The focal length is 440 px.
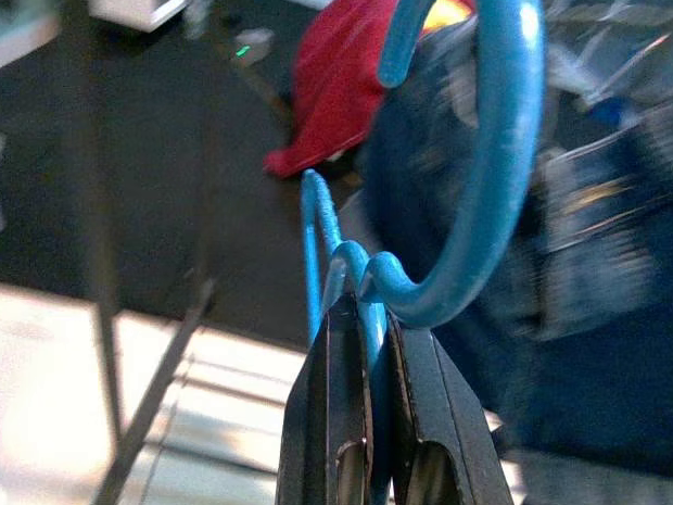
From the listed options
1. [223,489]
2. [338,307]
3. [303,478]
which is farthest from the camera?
[223,489]

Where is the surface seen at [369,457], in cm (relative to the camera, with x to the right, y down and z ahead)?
(0.5, 3.0, 6.4)

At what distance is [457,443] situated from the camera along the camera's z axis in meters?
0.07

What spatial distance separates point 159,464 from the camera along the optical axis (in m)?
0.76

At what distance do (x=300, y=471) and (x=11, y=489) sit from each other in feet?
2.82

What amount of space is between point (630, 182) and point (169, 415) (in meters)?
0.81

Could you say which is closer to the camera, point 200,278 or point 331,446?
point 331,446

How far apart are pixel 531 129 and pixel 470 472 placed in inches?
1.96

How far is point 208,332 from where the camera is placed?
919 mm

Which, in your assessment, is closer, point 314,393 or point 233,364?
point 314,393

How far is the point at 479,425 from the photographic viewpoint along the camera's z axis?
0.07 metres

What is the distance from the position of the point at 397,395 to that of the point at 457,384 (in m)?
0.01

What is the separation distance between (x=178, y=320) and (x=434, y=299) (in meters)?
0.94

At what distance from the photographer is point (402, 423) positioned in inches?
2.72

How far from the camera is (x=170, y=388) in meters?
0.83

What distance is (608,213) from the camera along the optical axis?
8.75 inches

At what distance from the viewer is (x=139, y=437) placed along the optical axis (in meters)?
0.66

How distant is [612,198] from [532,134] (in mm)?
195

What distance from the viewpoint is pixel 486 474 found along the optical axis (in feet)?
0.21

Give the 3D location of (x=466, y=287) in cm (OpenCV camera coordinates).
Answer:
(1.8, 0.5, 6.2)

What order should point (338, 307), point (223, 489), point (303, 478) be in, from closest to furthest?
point (303, 478)
point (338, 307)
point (223, 489)

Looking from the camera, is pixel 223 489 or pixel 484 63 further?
pixel 223 489

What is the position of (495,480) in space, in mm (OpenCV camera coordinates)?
(23, 33, 64)
